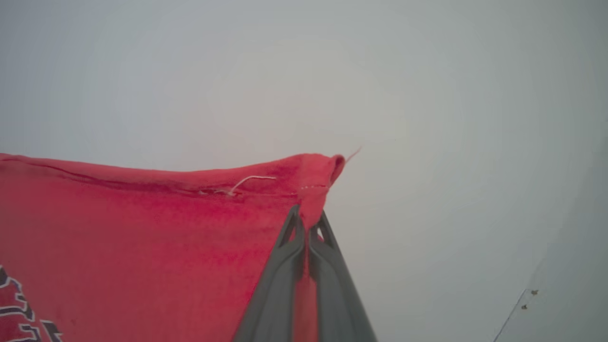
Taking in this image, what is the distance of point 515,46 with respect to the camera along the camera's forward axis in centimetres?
30.3

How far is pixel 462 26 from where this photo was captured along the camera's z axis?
31.3 cm

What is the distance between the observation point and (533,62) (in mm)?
303
